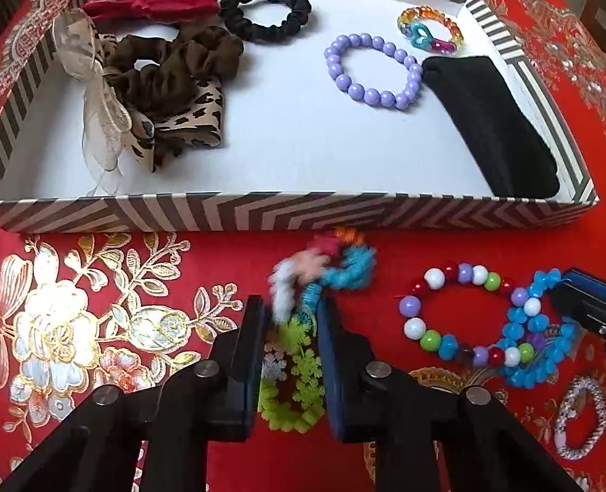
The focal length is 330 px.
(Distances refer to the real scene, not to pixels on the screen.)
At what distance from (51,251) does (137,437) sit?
4.27 inches

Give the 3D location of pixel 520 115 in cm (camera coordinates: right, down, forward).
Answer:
(13.1, -7.5, 15.5)

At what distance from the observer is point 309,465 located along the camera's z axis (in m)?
0.113

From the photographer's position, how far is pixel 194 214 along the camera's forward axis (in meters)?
0.115

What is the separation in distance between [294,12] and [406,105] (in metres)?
0.099

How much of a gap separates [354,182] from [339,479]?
13.6 centimetres

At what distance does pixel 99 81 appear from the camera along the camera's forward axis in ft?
0.395

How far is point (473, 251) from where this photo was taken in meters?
0.153

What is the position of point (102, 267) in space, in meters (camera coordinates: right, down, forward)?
(-0.088, 0.011, 0.127)

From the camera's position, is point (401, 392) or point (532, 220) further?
point (532, 220)

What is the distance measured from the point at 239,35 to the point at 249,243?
0.140 meters

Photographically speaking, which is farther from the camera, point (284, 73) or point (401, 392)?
point (284, 73)

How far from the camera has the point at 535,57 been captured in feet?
0.826

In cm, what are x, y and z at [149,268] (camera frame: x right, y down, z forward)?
(-6.5, 1.0, 13.0)

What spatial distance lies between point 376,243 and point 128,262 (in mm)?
110

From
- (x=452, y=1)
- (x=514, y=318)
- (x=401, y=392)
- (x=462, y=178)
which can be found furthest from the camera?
(x=452, y=1)

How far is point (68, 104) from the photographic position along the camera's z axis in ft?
0.485

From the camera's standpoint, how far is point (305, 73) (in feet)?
0.577

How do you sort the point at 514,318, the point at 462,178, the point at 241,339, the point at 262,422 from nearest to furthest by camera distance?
the point at 241,339
the point at 262,422
the point at 514,318
the point at 462,178

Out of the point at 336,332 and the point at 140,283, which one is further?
the point at 140,283

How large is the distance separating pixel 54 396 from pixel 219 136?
5.75 inches

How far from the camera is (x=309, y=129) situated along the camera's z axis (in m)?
0.163

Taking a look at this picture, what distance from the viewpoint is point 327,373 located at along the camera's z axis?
94mm
